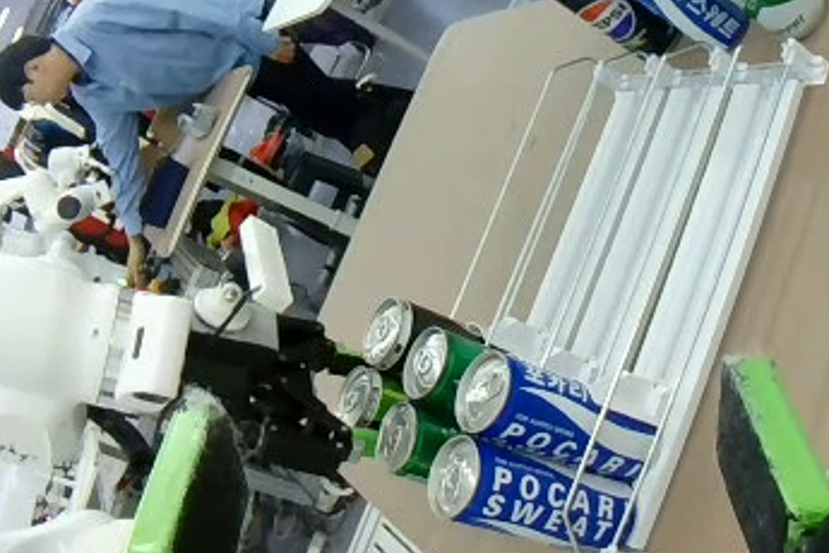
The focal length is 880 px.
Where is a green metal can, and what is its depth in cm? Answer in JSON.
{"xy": [438, 357], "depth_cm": 57.1}
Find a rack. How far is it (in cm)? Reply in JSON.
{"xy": [625, 304], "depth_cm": 65.5}
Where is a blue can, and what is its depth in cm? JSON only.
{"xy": [493, 489], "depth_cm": 48.9}
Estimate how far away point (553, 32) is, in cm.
95.2
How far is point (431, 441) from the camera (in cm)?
55.7
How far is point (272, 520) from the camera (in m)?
2.932
